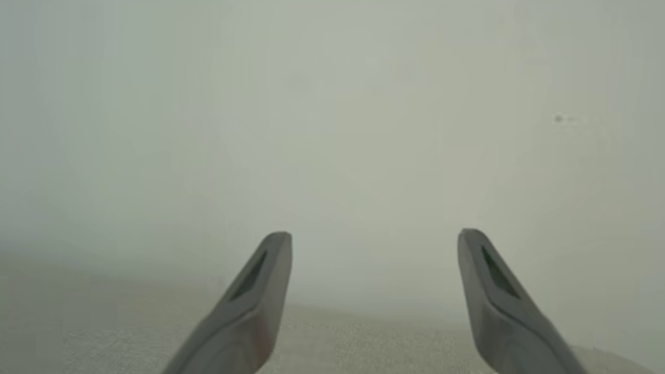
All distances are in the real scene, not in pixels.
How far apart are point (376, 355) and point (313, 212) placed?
247mm

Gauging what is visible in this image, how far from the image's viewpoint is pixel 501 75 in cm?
47.0

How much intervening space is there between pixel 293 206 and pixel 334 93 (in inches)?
6.12

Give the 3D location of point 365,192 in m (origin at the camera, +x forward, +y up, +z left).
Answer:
(0.538, -0.007, -0.043)

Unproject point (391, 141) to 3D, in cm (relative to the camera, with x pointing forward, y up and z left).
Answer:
(51.5, 5.6, -7.2)

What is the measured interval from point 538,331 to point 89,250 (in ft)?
2.290

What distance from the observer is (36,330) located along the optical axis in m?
0.354

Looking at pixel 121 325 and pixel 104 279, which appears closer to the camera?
pixel 121 325

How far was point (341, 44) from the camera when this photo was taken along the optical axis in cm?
50.0

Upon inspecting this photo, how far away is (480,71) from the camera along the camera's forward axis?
474 millimetres

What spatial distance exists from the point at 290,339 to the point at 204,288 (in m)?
0.298

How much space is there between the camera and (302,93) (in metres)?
0.524

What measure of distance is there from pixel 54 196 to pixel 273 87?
360 mm

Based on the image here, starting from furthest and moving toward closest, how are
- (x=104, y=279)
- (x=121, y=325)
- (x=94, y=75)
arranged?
(x=94, y=75)
(x=104, y=279)
(x=121, y=325)

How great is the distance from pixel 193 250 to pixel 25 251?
0.270 meters

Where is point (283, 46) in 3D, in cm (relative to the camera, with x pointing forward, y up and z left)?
(51.5, 16.2, 5.5)

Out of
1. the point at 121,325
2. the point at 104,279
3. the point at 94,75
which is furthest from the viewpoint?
the point at 94,75

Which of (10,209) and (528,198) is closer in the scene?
(528,198)

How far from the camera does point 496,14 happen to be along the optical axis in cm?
45.6

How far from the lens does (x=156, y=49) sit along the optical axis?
54.9 cm

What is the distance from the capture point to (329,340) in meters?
0.367

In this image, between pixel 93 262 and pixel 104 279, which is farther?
pixel 93 262

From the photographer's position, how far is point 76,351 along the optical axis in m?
0.331
